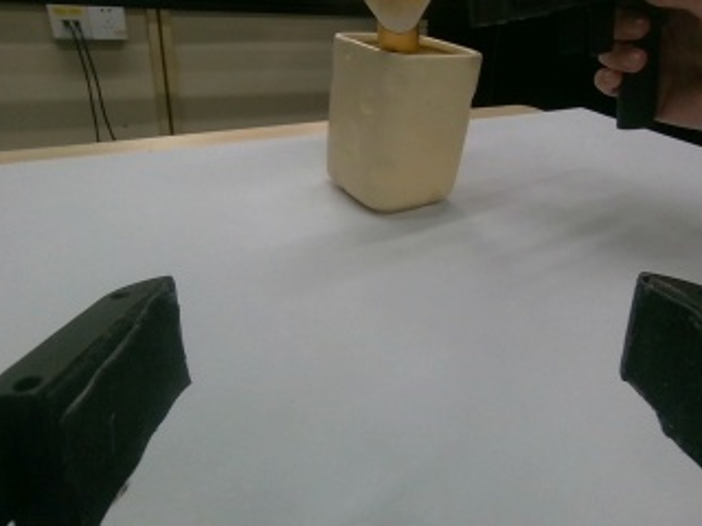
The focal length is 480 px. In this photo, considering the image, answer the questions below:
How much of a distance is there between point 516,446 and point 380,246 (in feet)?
0.51

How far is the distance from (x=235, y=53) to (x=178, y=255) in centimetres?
134.8

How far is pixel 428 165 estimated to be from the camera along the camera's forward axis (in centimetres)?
33.5

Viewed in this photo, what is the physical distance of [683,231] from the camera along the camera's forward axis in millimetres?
368

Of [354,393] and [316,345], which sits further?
[316,345]

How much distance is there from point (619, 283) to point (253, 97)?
1457 millimetres

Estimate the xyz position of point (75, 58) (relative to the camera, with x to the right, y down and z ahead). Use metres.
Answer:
(-0.710, -0.529, 1.225)

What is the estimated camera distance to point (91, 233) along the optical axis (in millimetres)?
292

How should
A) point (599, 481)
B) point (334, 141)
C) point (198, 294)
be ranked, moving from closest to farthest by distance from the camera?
point (599, 481)
point (198, 294)
point (334, 141)

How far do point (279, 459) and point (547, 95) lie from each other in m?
1.32

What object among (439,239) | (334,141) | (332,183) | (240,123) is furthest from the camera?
(240,123)

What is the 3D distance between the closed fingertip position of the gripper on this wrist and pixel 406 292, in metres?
0.15

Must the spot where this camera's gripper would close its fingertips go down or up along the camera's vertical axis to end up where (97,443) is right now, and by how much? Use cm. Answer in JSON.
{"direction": "down", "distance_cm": 1.7}

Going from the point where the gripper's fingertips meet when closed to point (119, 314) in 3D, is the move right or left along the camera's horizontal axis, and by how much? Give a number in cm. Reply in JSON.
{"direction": "left", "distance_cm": 4.7}

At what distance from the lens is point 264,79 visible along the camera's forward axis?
1.53 m

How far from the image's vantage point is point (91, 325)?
0.235ft

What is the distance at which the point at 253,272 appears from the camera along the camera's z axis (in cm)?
27.1

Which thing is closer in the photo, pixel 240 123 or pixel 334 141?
pixel 334 141

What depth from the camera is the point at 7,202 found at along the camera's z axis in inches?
12.37

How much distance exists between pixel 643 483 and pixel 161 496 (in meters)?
0.17

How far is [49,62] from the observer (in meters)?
1.20

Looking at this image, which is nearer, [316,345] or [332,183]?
[316,345]

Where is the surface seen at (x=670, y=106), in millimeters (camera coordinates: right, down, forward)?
(221, -109, 324)

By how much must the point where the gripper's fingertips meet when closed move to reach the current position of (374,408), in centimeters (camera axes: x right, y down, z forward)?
(-0.1, 5.3, 8.2)

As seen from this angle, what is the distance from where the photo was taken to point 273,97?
1587mm

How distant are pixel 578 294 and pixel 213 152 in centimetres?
31.3

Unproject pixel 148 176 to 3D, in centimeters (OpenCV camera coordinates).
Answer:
(-15.6, -6.7, 36.7)
